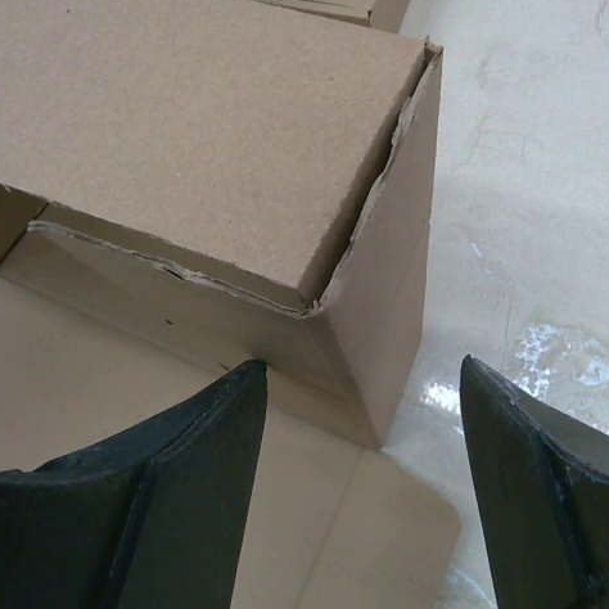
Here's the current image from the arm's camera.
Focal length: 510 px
Sorting detections by x descending, would the box located at (198,166) come before or after an object sitting exactly at the image centre? -> after
If I add a logo on one half, which half keeps it off the part of the cardboard located at (44,380), left or right? -> right
